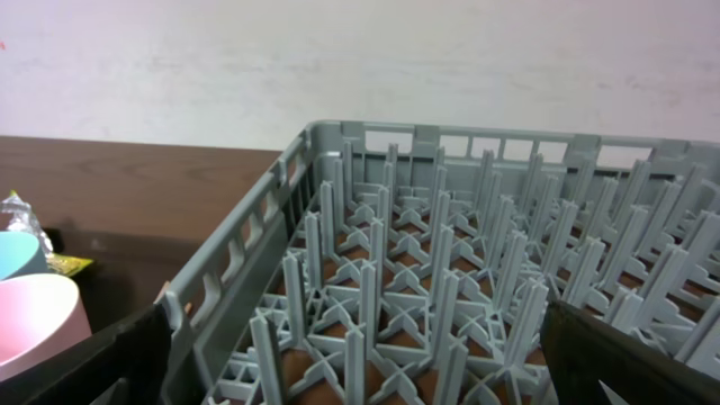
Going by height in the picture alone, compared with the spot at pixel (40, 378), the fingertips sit higher.
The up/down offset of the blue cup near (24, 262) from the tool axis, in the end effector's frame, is 2.8 inches down.
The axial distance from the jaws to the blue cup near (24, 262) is 5.2 inches.
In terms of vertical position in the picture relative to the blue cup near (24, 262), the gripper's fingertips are further down.
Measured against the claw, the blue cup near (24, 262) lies left.
